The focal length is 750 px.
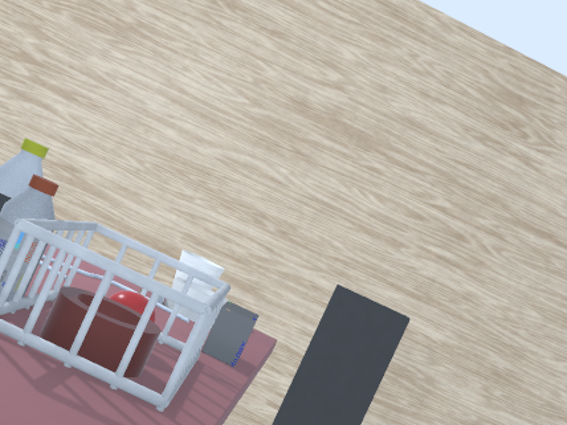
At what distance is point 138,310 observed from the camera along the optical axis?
0.83m

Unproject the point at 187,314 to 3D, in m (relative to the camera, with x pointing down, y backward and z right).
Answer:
(0.166, -1.206, -0.158)

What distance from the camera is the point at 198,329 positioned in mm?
666

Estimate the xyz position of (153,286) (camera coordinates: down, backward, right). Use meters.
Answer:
(0.067, -0.664, -0.118)

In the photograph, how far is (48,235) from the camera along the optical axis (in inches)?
26.20

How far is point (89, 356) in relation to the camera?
69.5 cm

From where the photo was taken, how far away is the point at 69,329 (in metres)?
0.70

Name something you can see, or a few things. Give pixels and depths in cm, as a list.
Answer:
- box (229, 334): 100.0 cm

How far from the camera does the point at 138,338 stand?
666 mm

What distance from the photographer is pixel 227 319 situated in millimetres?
1001

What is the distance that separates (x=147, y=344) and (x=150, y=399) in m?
0.08

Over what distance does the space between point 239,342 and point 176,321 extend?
0.584 feet

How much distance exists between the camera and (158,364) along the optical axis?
0.82 m
